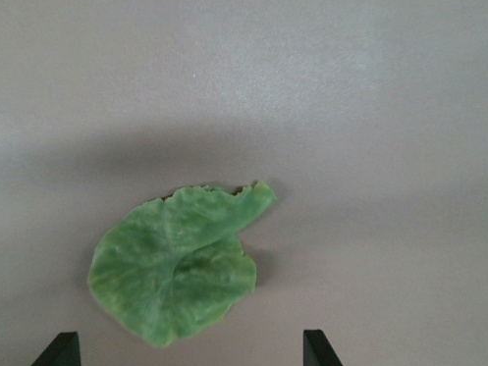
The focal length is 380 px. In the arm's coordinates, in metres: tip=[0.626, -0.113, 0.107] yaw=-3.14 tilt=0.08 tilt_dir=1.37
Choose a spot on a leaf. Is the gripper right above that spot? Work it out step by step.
Leaf: at (170, 269)
Where the gripper would land: (203, 251)
Offset right in the picture ≈ -0.024 m
Offset up in the picture ≈ -0.013 m
Picture right, in the arm's axes = (cos(yaw), sin(yaw)) = (cos(-3.14), sin(-3.14)) = (-1.000, -0.002)
Picture up, in the arm's axes = (-sin(yaw), cos(yaw)) = (0.002, -1.000)
Move = offset right × picture right + offset up × picture up = -0.024 × (-1.000, -0.002) + (-0.013) × (0.002, -1.000) = (0.024, 0.013) m
New position = tip + move = (0.626, -0.113) + (0.024, 0.013) = (0.650, -0.100) m
Length of the move = √(0.024² + 0.013²) = 0.027 m
Lined up (within 0.02 m)? 0.027 ≥ 0.02, so no
